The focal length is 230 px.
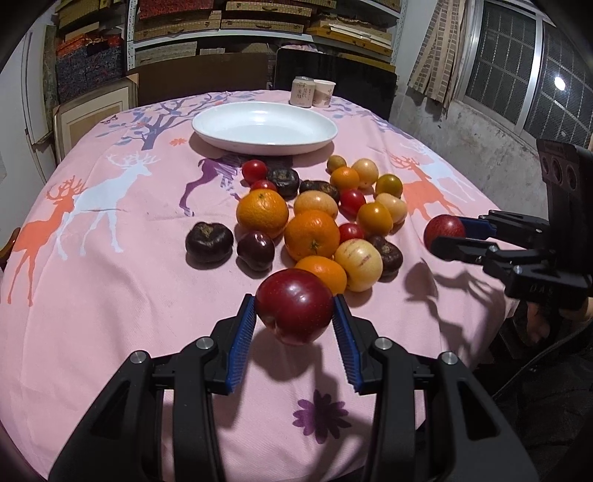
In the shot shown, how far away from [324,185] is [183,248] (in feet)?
0.534

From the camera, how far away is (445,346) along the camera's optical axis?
143 mm

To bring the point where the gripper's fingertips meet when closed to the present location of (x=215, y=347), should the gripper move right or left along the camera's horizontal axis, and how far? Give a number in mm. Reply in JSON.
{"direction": "left", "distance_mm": 29}

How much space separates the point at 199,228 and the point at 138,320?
0.092 m

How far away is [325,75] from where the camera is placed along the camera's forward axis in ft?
3.946

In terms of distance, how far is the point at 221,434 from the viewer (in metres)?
0.089

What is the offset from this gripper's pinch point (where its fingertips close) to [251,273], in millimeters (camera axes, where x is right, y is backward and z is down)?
(-33, -53, -11)

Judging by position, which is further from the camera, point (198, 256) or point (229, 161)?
point (229, 161)

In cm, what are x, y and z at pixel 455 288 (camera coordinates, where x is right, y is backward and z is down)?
(16.8, -18.9, 4.6)

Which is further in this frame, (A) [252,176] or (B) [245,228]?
(A) [252,176]

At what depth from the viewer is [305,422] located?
10.3 centimetres

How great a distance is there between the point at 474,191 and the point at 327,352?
1.493ft

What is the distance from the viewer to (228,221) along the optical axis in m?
0.220

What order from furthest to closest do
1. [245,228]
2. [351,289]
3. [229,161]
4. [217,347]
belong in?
1. [229,161]
2. [245,228]
3. [351,289]
4. [217,347]

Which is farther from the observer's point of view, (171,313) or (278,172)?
(278,172)

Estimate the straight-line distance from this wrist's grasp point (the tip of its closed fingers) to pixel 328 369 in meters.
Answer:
0.053

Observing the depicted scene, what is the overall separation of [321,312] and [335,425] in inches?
2.97

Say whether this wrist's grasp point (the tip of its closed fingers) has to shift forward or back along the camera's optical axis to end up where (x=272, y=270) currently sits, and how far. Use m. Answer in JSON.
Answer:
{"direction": "forward", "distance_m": 0.057}

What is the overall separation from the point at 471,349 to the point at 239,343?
0.644 feet

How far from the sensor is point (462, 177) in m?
0.391

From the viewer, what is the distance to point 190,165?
0.936 ft

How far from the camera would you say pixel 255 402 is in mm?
110

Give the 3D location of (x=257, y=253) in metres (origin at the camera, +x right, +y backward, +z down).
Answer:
(-0.028, -0.174, 0.007)

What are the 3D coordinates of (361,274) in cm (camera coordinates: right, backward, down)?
(5.0, -15.9, 2.2)

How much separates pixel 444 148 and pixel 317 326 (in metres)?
1.755

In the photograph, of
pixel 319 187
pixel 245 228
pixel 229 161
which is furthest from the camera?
pixel 229 161

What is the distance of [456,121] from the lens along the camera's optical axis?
109.9cm
